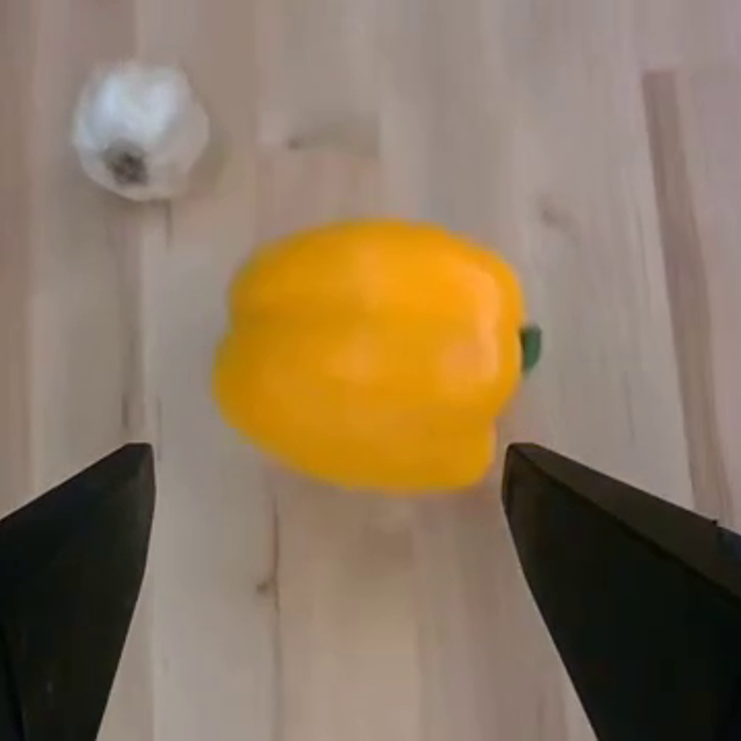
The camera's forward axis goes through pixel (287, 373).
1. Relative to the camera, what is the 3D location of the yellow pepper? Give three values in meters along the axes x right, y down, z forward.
0.021, -0.003, 0.160
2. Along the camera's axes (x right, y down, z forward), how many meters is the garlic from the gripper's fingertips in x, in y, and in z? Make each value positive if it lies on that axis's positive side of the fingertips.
-0.056, -0.091, 0.099
